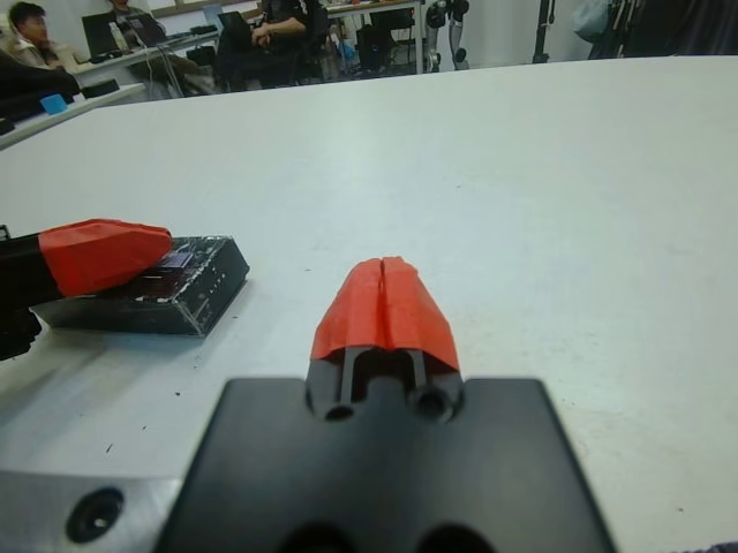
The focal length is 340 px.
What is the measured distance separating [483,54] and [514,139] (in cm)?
292.6

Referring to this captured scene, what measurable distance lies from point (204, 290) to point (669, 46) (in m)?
2.11

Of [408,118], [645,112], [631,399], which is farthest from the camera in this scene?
[408,118]

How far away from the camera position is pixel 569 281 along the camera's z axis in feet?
0.56

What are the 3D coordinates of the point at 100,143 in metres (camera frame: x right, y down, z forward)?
(-0.419, -0.233, 0.509)

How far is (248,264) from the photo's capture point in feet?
0.73

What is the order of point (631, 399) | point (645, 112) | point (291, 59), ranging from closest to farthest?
point (631, 399)
point (645, 112)
point (291, 59)

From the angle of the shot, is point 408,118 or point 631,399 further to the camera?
point 408,118

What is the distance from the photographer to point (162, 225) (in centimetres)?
28.1

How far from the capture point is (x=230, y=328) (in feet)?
0.58

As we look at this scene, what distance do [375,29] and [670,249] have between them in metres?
3.43

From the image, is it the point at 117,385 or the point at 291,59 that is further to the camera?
the point at 291,59

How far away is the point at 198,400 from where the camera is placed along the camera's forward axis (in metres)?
0.15

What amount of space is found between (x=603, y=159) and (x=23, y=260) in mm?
359

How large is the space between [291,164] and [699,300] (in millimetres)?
330

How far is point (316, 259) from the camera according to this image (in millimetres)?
215

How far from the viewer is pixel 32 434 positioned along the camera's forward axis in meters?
0.14

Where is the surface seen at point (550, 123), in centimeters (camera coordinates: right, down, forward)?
(16.7, -17.1, 33.6)

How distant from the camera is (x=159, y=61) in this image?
234.0 cm

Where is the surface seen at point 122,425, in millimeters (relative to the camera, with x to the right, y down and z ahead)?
(-107, 53, 142)

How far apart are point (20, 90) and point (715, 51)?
8.097ft

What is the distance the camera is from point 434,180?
0.28 meters
